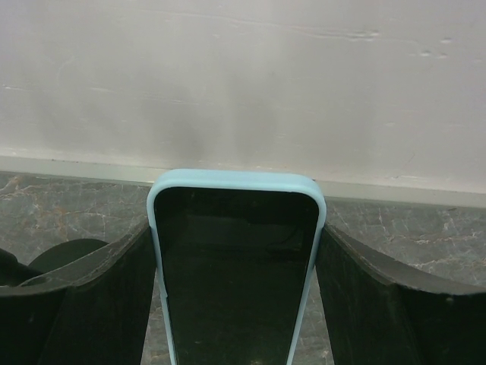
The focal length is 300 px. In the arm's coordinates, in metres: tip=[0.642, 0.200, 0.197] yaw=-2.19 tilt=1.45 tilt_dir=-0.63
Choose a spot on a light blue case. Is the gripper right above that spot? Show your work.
Light blue case: at (237, 179)
Where the gripper would land: (237, 224)
Error right in the image ~ -0.002 m
Error up in the image ~ 0.005 m
Image right, in the arm's axes = (cos(yaw), sin(yaw)) = (cos(-2.19), sin(-2.19)) = (-0.580, -0.814)
Image up, in the arm's axes = (-sin(yaw), cos(yaw)) = (0.814, -0.580)
Move = error right * image right + error up * image up = -0.002 * (-0.580, -0.814) + 0.005 * (0.814, -0.580) = (0.005, -0.001) m
Goal = tip + move = (0.642, 0.200) + (0.005, -0.001) = (0.647, 0.199) m
Length of the move = sqrt(0.005**2 + (-0.001)**2) = 0.005 m
Lined up (within 0.02 m)? 0.005 < 0.02, so yes
